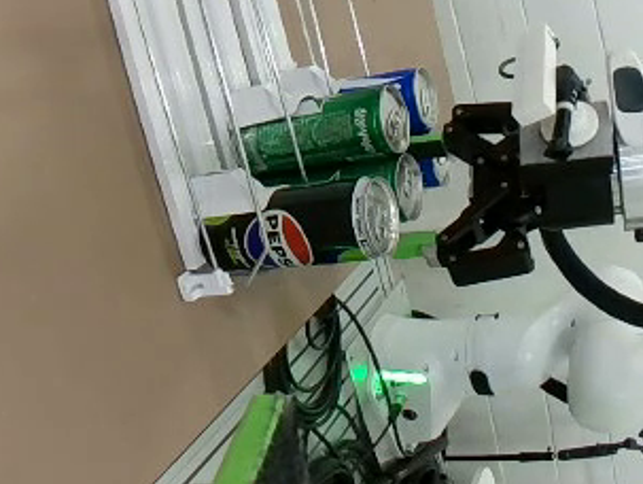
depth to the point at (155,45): 52.8 centimetres.
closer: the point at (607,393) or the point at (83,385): The point at (83,385).
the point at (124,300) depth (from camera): 49.4 centimetres.
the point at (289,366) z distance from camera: 92.3 centimetres.
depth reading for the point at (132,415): 48.7 centimetres.
